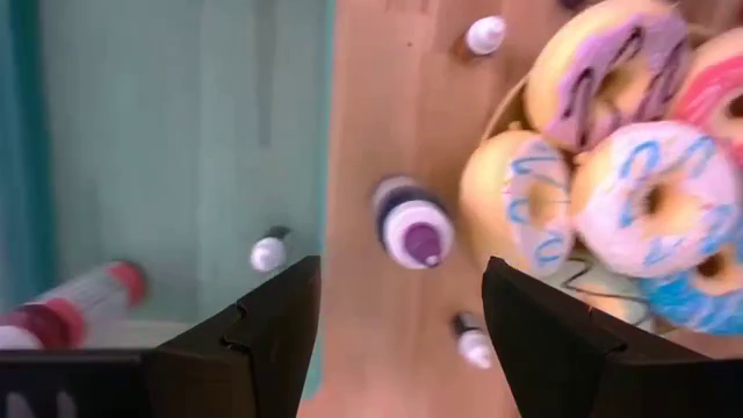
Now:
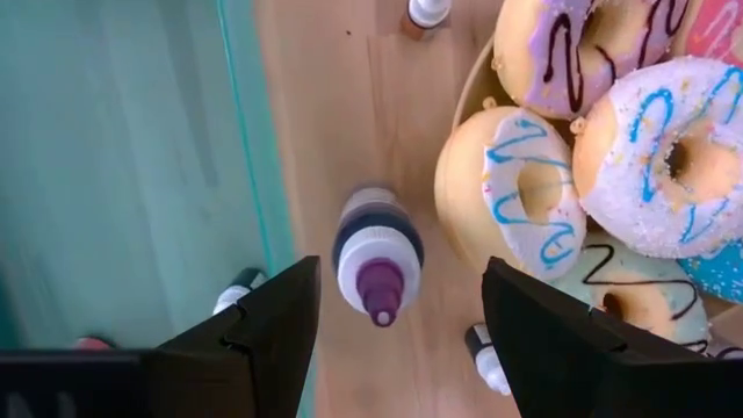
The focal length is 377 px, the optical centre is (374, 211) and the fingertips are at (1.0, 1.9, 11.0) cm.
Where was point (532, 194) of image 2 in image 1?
[536, 205]
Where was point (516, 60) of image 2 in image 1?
[544, 97]
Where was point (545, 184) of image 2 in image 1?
[548, 199]
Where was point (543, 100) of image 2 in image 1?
[560, 132]
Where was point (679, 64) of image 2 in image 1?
[668, 125]
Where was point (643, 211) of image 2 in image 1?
[620, 235]
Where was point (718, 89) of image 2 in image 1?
[693, 150]
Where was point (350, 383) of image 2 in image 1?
[347, 346]
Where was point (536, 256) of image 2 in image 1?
[533, 253]
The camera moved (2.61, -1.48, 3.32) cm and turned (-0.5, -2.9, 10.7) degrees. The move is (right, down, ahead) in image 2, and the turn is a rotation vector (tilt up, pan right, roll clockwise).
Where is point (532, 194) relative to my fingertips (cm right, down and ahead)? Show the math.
Match in image 1: (536, 205)
Lens distortion: small
Without the rotation = (536, 205) rotated by (0.5, 2.9, -10.7) degrees = (555, 169)
Disparity in y = 169 − 194 = -25 px
Pixels from centre = 169 − 211 = -42 px
Depth = (focal length × move down − pixels from centre × move ahead) ÷ disparity = (377 × (-1.48) − (-42) × 3.32) ÷ (-25) = (-557.96 − (-139.44)) ÷ (-25) = -418.52 ÷ (-25) = 16.7 cm
Right of the camera = (x − centre x) × depth ÷ focal length = (532 − 374) × 16.7 ÷ 377 = 7.0 cm
Down from the camera = (y − centre y) × depth ÷ focal length = (194 − 211) × 16.7 ÷ 377 = -0.8 cm
From the fingertips = (right, down, depth) − fingertips = (7.0, -0.8, 16.7) − (1.0, 1.9, 11.0) = (6.0, -2.7, 5.7) cm
Would the fingertips close on that exact spot? no
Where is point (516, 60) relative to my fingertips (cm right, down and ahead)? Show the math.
Match in image 1: (544, 97)
Lens distortion: small
Without the rotation = (544, 97) rotated by (0.5, 2.9, -10.7) degrees = (543, 59)
Disparity in x = 543 − 516 = 27 px
Pixels from centre = 543 − 374 = 169 px
Depth = (focal length × move right − pixels from centre × move ahead) ÷ disparity = (377 × 2.61 − 169 × 3.32) ÷ 27 = (983.97 − 561.08) ÷ 27 = 422.89 ÷ 27 = 15.7 cm
Right of the camera = (x − centre x) × depth ÷ focal length = (516 − 374) × 15.7 ÷ 377 = 5.9 cm
Down from the camera = (y − centre y) × depth ÷ focal length = (60 − 211) × 15.7 ÷ 377 = -6.3 cm
From the fingertips = (right, down, depth) − fingertips = (5.9, -6.3, 15.7) − (1.0, 1.9, 11.0) = (4.9, -8.2, 4.7) cm
Would the fingertips close on that exact spot? no
